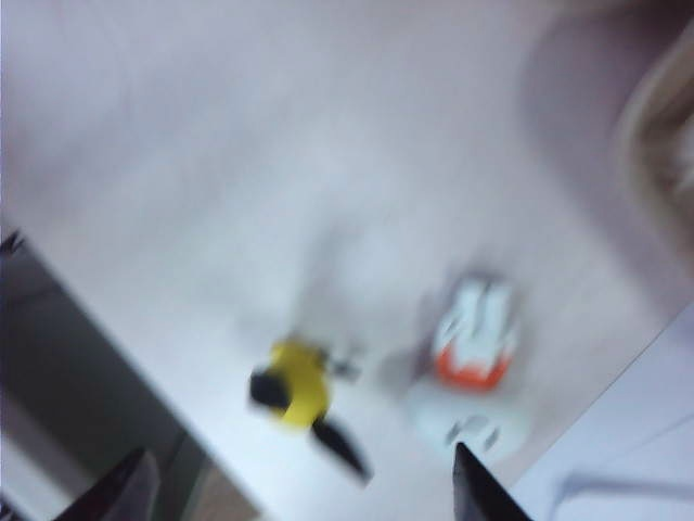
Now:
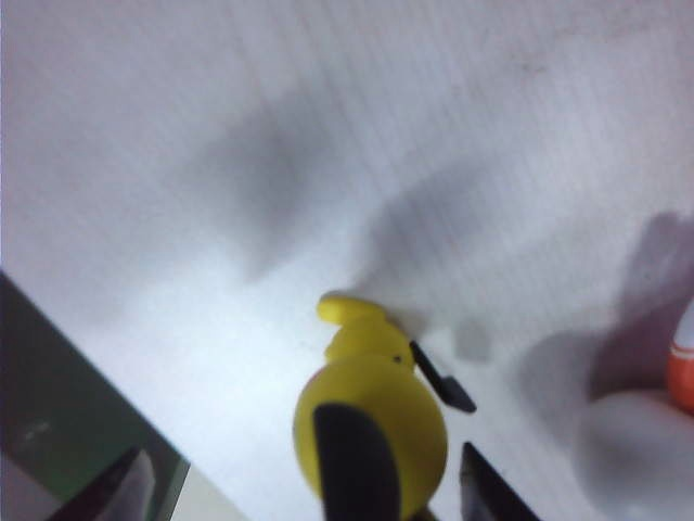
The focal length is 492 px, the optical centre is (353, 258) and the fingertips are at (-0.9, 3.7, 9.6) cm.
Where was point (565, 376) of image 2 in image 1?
[401, 371]
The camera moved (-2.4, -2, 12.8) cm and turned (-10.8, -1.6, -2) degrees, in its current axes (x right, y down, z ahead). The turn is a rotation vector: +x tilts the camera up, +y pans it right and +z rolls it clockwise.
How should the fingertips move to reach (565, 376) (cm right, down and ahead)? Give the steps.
Same point in image 1: (401, 371)
Lens distortion: small
Corrected for the turn = (401, 371) rotated by (10.8, 1.6, 2) degrees = (411, 278)
Shift in x = 411 - 565 = -154 px
Pixels from centre = 411 - 353 = 58 px
Depth = (focal length · move right - pixels from centre · move ahead) / shift = (492 · (-2.4) - 58 · 12.8) / (-154) = (-1180.8 - 742.4) / (-154) = -1923.2 / (-154) = 12.5 cm
Right of the camera = (x - centre x) · depth / focal length = (565 - 353) · 12.5 / 492 = 5.4 cm
Down from the camera = (y - centre y) · depth / focal length = (376 - 258) · 12.5 / 492 = 3.0 cm
Offset = (right, down, depth) - fingertips = (5.4, 3.0, 12.5) - (-0.9, 3.7, 9.6) = (6.3, -0.7, 2.9) cm
Between the fingers? no
